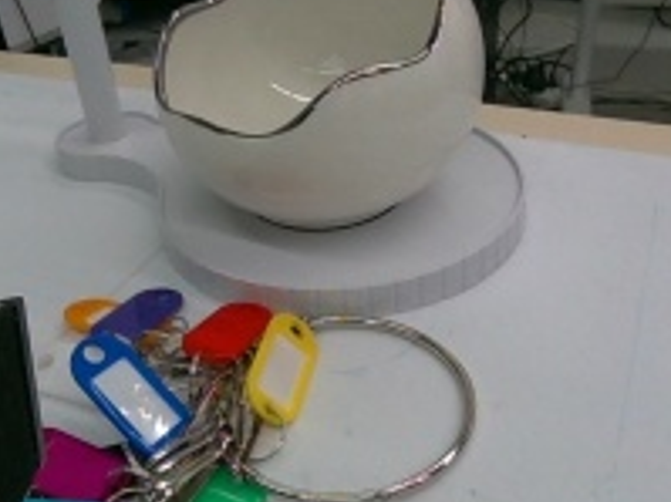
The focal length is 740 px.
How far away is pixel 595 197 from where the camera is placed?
0.349m

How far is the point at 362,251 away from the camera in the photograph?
298mm

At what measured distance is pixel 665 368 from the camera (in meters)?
0.254

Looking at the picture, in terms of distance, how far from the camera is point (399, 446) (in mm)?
231

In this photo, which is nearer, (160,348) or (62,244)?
(160,348)

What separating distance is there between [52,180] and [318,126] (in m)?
0.204

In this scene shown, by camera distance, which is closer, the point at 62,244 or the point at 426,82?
the point at 426,82

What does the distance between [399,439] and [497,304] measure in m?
0.079

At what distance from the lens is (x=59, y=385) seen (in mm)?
258

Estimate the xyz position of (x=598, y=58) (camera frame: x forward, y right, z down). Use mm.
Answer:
(2213, 768, -560)

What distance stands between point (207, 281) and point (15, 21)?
2.286 m

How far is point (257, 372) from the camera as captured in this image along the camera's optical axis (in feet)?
0.784

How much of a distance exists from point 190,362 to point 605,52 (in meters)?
2.275

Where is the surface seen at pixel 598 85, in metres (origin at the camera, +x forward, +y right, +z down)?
(2.072, 0.720, -0.452)

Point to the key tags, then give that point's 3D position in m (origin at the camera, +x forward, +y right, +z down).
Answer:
[153, 436], at (0.224, -0.057, 0.058)

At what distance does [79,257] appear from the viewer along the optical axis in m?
0.329

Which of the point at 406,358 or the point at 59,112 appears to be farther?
the point at 59,112

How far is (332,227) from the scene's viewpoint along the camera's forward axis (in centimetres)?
30.5
